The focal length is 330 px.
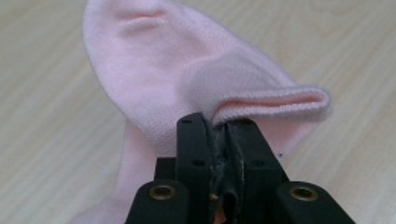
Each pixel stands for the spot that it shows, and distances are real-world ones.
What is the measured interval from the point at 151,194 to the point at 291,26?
0.611ft

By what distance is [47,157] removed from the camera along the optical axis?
0.181 meters

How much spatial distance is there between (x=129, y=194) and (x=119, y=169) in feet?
0.049

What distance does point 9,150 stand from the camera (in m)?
0.183

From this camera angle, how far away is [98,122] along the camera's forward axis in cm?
19.2

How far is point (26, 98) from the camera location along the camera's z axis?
199 millimetres

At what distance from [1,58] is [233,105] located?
0.181 meters

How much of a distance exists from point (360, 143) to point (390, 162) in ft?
0.058

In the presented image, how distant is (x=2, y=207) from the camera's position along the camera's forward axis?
0.553 feet

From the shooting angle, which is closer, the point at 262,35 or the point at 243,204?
the point at 243,204

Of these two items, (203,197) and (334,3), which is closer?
(203,197)

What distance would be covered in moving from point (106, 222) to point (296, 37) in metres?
0.163

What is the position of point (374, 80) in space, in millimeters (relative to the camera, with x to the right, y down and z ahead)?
(107, -19, 206)

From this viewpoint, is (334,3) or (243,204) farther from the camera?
(334,3)

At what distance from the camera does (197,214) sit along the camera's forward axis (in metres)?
0.079

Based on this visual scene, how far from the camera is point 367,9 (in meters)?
0.232

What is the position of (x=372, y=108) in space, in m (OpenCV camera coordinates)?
(0.102, -0.002, 0.196)

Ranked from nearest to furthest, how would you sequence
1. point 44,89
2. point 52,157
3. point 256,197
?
point 256,197 → point 52,157 → point 44,89

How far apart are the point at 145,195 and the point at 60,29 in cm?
19.0

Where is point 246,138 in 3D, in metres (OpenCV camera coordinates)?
(0.013, 0.007, 0.093)

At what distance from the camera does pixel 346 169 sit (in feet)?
0.587

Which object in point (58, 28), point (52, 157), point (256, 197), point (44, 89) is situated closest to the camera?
point (256, 197)

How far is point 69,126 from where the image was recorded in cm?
19.1
